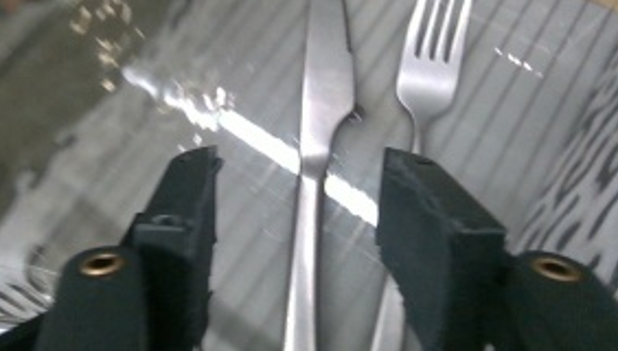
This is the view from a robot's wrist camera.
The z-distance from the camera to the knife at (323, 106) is 7.8 in.
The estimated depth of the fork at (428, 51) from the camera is 8.2 in.
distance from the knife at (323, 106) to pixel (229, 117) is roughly 1.5 in
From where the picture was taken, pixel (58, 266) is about 7.0 in away.
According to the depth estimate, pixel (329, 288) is 6.9 in from the camera.
